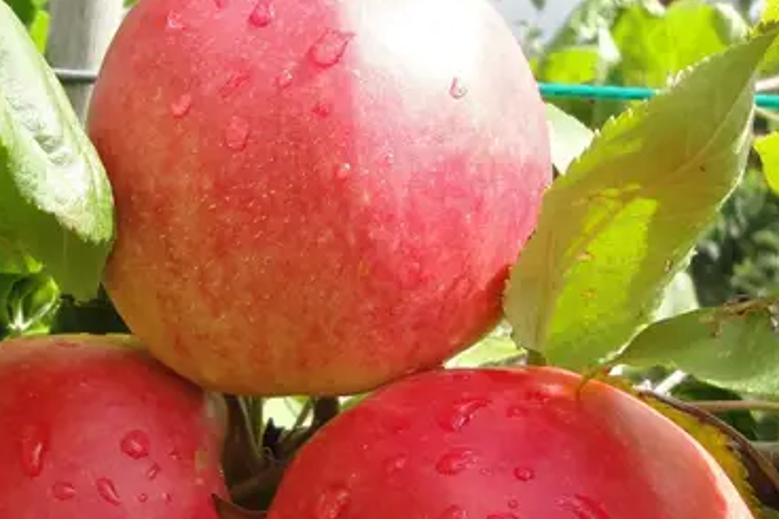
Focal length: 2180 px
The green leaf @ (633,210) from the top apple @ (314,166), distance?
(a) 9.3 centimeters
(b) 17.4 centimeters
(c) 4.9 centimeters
c
